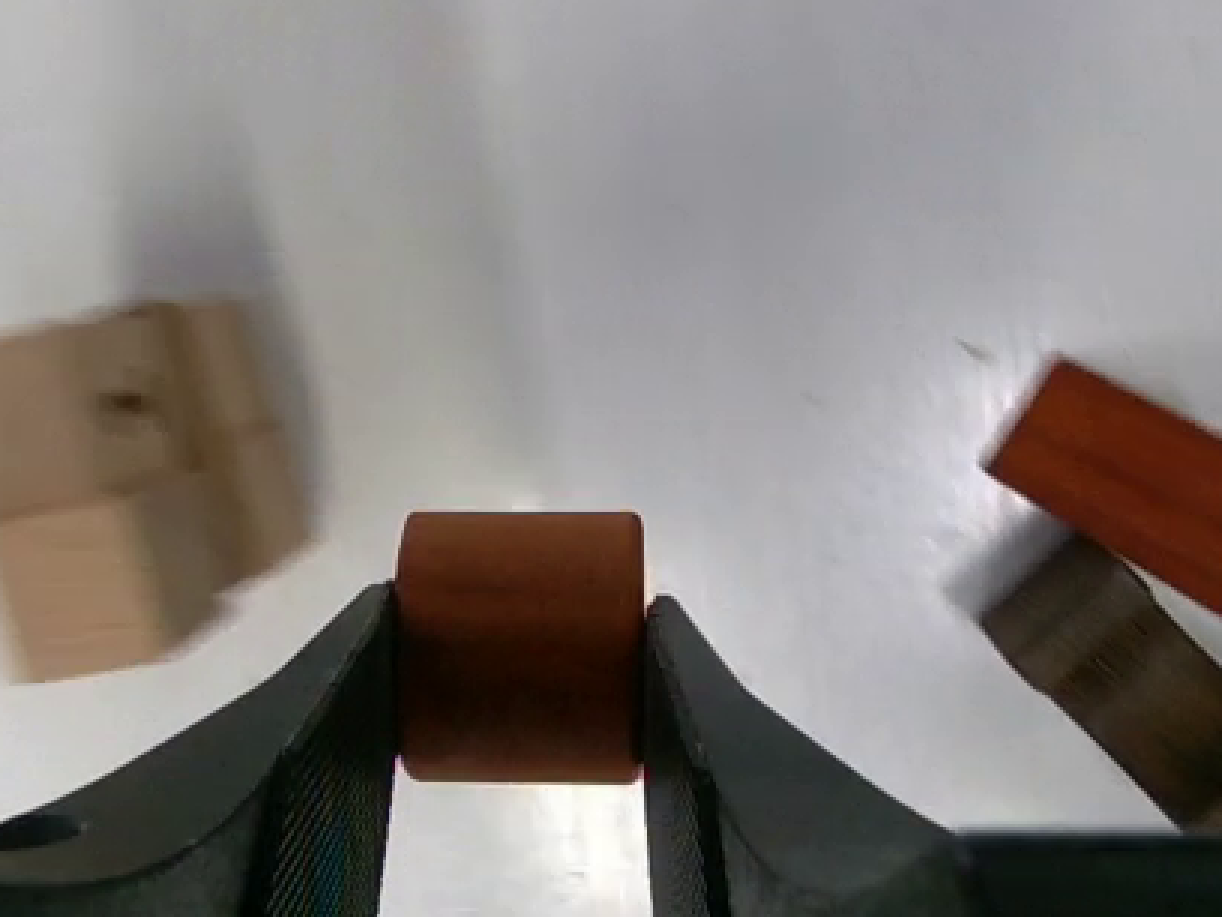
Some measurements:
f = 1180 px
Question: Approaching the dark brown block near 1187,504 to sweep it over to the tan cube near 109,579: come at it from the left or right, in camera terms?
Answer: right

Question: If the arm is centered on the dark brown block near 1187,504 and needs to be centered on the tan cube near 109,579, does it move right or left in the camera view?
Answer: left

